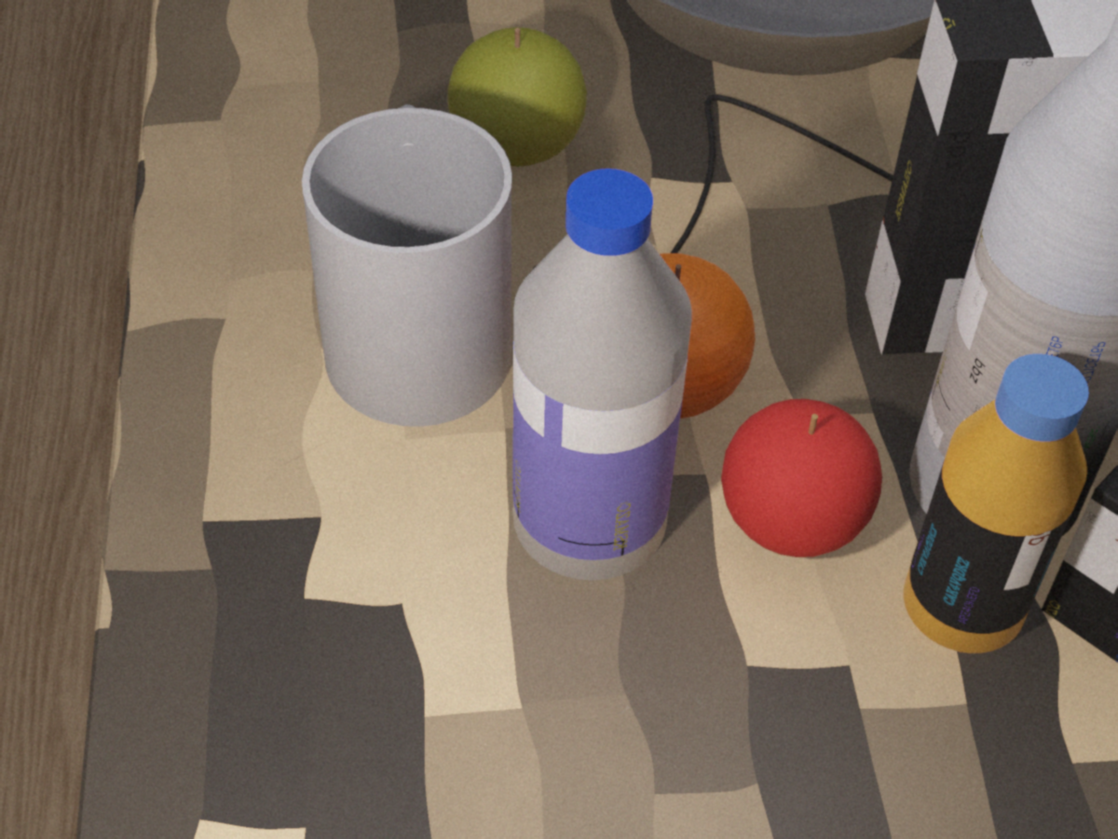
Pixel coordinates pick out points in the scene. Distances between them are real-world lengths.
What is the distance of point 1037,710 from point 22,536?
1.122 metres

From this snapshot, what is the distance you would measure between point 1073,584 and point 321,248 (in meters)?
0.334

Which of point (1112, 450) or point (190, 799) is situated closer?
point (190, 799)

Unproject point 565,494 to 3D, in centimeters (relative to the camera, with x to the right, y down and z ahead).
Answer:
(0.3, 3.0, 67.7)

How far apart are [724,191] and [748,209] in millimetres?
17

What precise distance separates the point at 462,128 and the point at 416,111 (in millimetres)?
21

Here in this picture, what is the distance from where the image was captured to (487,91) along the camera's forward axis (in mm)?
831

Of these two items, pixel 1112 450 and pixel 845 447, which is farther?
pixel 1112 450

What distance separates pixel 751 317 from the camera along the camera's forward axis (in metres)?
0.751

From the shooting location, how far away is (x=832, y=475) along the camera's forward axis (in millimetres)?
687

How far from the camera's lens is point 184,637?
69.9 cm

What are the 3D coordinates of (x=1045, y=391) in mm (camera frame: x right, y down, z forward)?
(172, -10, 607)

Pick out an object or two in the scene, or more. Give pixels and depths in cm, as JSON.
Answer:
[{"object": "mug", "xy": [418, 301], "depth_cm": 70.6}]

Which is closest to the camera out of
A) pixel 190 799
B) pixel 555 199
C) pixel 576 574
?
pixel 190 799

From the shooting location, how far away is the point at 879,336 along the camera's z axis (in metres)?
0.803

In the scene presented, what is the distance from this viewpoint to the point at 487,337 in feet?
2.451

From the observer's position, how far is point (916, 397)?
787mm

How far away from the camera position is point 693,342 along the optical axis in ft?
2.382
